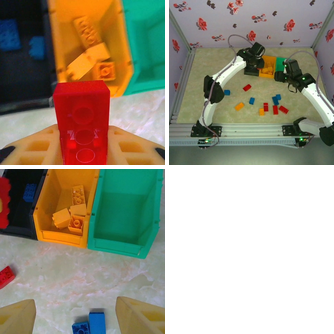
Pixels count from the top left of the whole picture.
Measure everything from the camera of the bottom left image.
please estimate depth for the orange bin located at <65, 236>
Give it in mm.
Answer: The camera is 295 millimetres from the orange bin located at <65, 236>.
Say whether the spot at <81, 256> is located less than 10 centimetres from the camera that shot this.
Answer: Nope.
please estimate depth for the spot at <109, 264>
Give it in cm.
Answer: 31.2 centimetres, roughly.
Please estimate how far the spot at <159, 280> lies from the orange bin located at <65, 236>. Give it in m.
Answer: It's about 0.222 metres.
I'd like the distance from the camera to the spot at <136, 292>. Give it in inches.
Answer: 11.4 inches, roughly.
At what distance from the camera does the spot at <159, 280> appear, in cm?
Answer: I'd estimate 29.1 centimetres.
